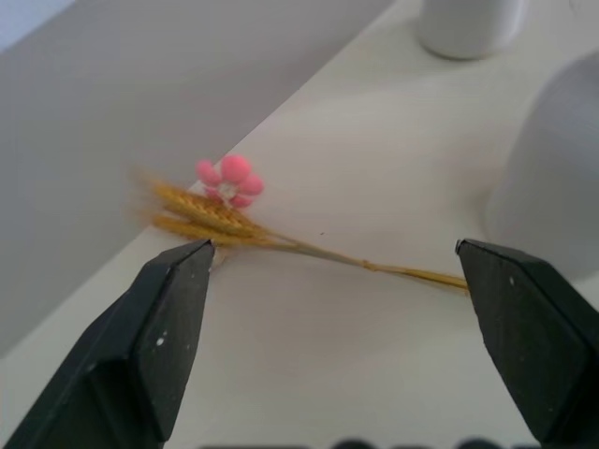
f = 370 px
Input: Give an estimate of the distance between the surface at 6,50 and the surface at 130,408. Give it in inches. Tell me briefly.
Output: Just about 23.8 inches.
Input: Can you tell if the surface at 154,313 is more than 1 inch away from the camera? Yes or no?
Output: yes
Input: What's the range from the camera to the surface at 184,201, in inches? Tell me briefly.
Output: Somewhere near 10.2 inches.
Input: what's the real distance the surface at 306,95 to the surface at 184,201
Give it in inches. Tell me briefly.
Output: ~5.9 inches
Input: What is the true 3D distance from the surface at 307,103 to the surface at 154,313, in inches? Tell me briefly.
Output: That's roughly 11.4 inches.
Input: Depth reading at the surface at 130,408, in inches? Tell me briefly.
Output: Roughly 2.4 inches.
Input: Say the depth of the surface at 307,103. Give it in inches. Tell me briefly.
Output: Approximately 12.8 inches.
